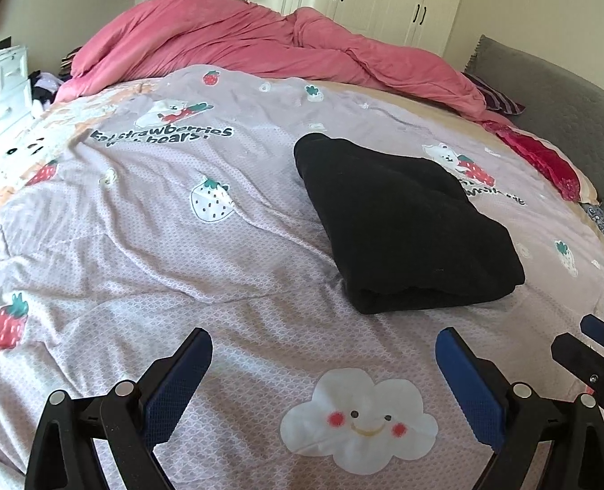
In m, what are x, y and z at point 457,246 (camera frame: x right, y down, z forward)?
(0.125, 0.000, 0.198)

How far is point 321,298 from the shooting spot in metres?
0.214

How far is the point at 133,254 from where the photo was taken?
0.211 metres

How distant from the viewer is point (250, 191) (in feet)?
1.003

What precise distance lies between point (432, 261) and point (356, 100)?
23.59 inches

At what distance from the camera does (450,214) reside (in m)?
0.219

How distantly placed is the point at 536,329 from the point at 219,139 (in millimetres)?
479

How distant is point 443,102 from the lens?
3.142ft

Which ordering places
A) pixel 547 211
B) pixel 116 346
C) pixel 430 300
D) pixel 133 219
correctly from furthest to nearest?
pixel 547 211
pixel 133 219
pixel 430 300
pixel 116 346

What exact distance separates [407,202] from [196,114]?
15.59 inches

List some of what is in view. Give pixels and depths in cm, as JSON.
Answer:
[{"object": "black garment", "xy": [403, 221], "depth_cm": 20.3}, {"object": "lilac printed bedspread", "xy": [142, 257], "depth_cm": 21.1}]

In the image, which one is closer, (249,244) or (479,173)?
(249,244)

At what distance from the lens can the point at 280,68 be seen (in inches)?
32.75

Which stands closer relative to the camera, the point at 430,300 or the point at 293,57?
the point at 430,300

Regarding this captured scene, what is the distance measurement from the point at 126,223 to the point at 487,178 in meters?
0.604

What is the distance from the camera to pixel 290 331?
0.186m

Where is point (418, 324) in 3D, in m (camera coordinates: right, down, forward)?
(0.094, 0.065, 0.203)

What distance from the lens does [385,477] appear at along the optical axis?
11.7cm
